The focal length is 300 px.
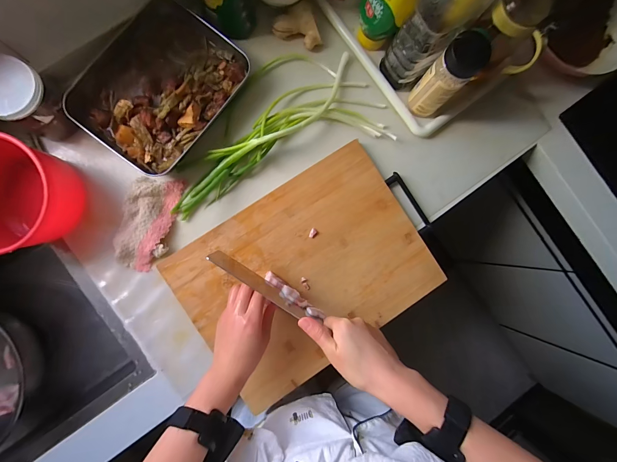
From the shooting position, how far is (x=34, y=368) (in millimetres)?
641

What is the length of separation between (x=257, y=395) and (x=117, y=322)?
10.40 inches

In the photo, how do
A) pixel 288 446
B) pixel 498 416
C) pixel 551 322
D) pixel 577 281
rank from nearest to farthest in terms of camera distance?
pixel 288 446
pixel 577 281
pixel 551 322
pixel 498 416

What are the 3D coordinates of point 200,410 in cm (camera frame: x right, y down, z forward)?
(-12.5, 20.8, 34.4)

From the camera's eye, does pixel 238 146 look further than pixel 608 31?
No

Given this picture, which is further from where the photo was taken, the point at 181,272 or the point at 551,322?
the point at 551,322

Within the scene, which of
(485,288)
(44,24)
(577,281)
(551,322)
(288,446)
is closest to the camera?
(288,446)

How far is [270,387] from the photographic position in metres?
0.495

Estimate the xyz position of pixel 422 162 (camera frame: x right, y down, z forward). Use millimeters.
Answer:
(212, -127, 551)

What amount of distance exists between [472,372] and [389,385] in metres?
1.549

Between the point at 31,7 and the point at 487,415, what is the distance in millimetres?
2154

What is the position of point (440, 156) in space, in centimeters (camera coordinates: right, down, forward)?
(24.6, -13.8, 55.3)

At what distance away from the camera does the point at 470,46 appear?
0.403 m

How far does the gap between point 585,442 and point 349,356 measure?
1561mm

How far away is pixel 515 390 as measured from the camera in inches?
58.91

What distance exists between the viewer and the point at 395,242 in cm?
52.2

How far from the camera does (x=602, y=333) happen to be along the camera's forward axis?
84.0 cm

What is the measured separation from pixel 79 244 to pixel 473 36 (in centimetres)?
67.5

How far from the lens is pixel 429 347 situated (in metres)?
1.626

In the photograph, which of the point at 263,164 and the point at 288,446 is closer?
the point at 288,446

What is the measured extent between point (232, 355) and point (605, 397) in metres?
1.386

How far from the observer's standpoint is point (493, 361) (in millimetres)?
1491

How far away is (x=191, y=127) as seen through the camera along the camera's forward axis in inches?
19.08
